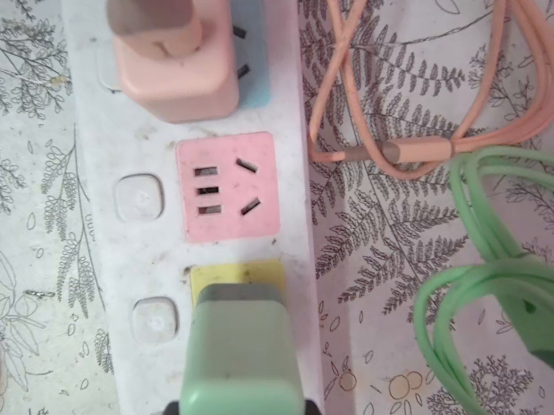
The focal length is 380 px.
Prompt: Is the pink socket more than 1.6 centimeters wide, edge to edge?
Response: Yes.

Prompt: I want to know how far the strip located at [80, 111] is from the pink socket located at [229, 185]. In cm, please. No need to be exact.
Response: 6 centimeters.

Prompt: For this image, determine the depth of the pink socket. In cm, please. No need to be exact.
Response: 13 centimeters.

